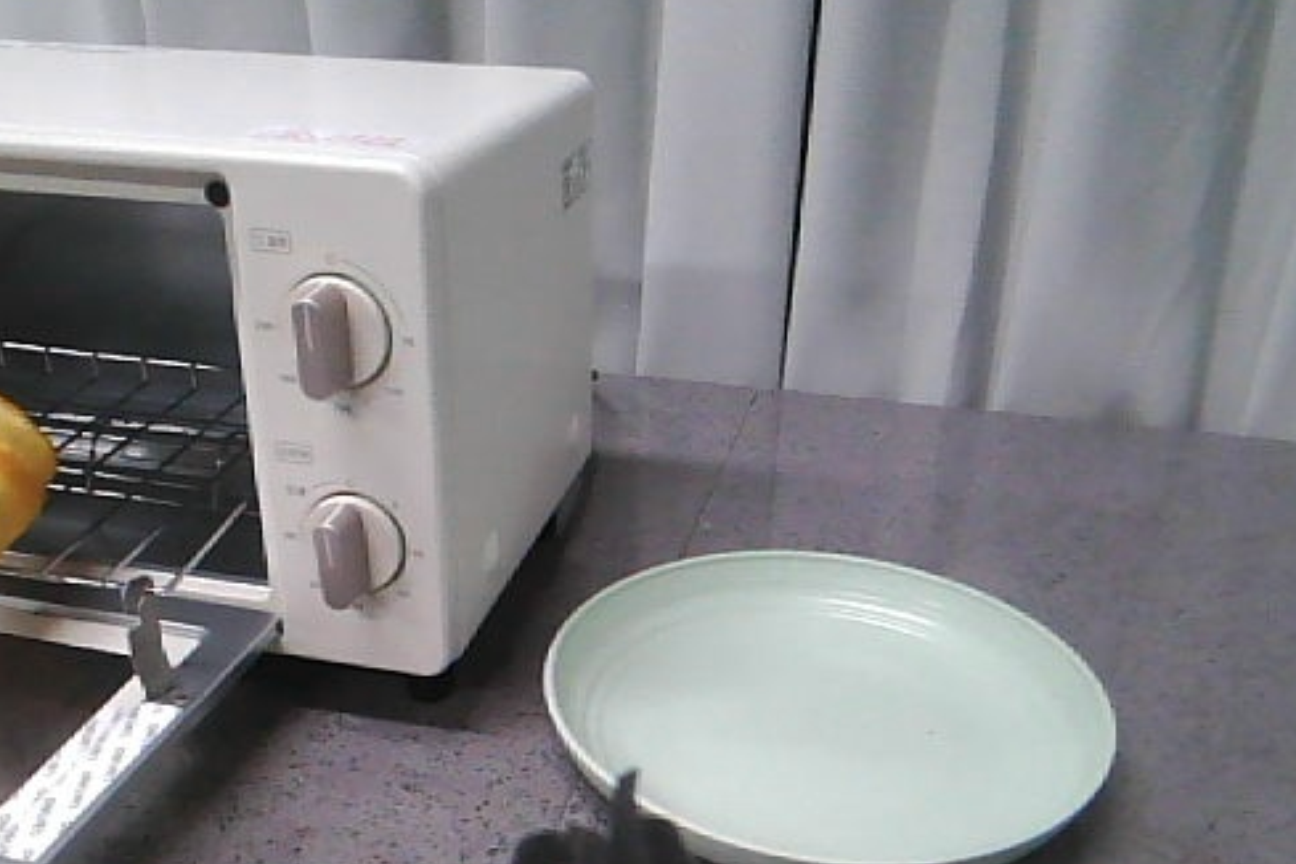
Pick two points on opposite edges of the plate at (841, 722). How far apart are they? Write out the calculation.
Real span ≈ 19.0 cm
Edges: (544, 685), (1113, 756)
Apparent span = √((1113 − 544)² + (756 − 685)²) = 573 px
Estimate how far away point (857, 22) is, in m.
0.698
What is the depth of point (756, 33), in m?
0.717
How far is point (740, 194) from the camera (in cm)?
76.0
